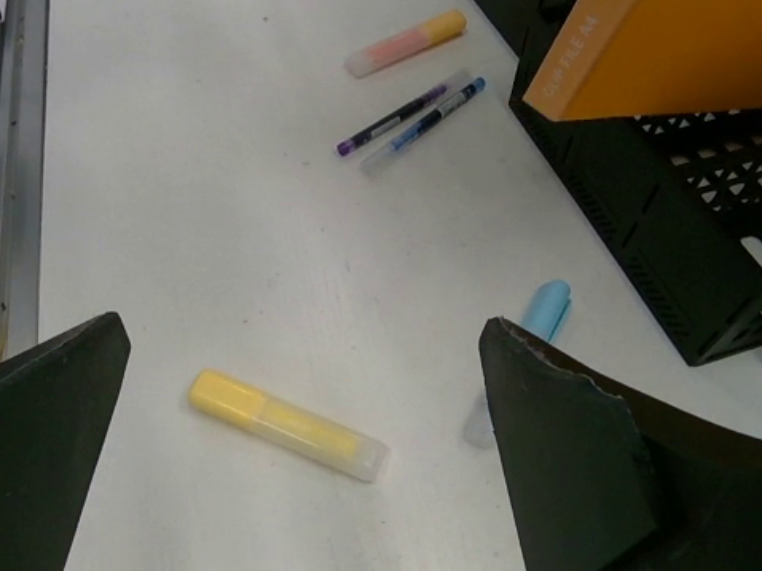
<question>Does the TCP fall short of the blue highlighter @ (545, 316) after 60 mm along its heading?</question>
<answer>Yes</answer>
<question>Are the gripper fingertips closer than 600 mm to the yellow highlighter @ (220, 396)?</question>
<answer>Yes</answer>
